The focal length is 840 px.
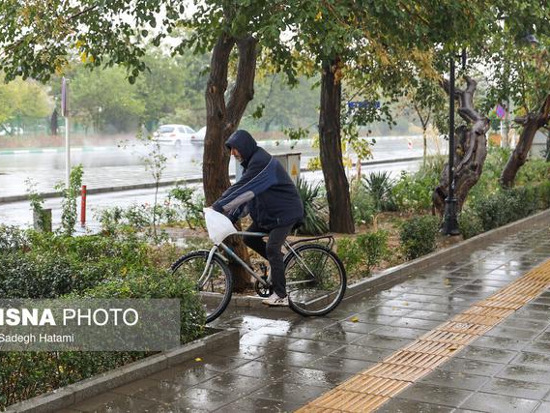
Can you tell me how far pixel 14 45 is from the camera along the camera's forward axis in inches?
388

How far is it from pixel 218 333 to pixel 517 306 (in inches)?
132

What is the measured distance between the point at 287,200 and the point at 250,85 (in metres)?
2.21

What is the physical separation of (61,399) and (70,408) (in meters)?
0.08

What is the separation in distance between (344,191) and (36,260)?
24.8ft

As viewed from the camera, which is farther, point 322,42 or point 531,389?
point 322,42

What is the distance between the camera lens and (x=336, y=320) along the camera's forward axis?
26.0 feet

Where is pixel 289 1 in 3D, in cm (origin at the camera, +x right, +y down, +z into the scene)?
(13, -187, 772)

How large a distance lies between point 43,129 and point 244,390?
5701cm

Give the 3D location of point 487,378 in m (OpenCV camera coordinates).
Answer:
(1.51, 1.22, 6.01)

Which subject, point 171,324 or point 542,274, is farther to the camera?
point 542,274

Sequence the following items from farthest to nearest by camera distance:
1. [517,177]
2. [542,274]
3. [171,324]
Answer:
[517,177]
[542,274]
[171,324]

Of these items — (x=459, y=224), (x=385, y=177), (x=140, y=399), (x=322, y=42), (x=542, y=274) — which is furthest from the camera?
(x=385, y=177)

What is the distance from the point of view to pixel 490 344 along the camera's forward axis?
7.00m

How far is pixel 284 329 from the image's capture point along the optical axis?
24.7 ft

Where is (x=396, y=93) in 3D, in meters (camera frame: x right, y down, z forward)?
(2.19, -2.03, 15.20)

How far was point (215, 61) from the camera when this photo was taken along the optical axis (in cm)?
905

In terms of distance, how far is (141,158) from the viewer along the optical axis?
15152 mm

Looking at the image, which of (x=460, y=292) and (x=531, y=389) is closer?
(x=531, y=389)

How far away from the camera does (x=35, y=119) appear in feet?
192

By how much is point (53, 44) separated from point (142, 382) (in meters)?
5.51

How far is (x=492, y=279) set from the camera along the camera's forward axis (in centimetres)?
1028

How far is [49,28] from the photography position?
9.50 m
